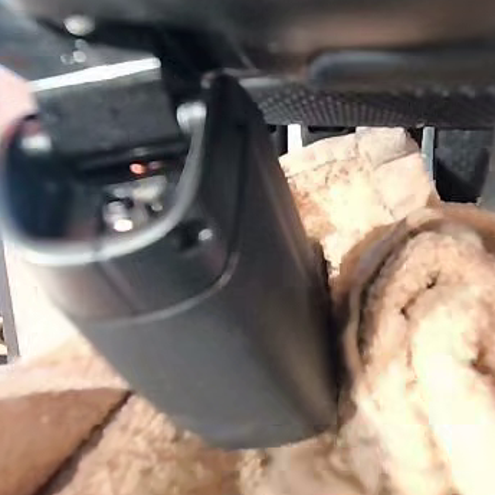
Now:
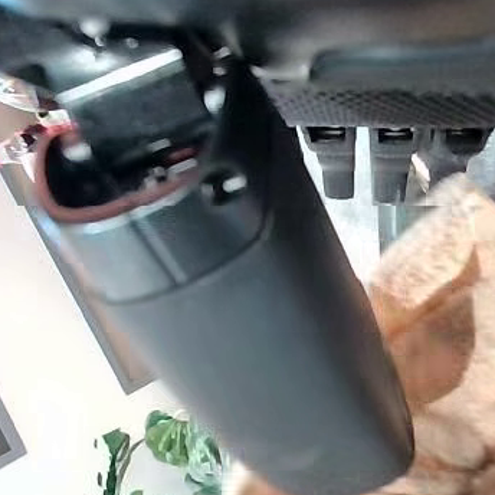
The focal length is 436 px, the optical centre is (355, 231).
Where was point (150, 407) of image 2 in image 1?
hidden
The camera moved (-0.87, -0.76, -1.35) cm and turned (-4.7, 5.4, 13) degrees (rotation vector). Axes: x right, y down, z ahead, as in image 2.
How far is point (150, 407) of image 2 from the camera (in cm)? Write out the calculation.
In image 1: hidden, so can't triangulate
Depth ≈ 145.5 cm
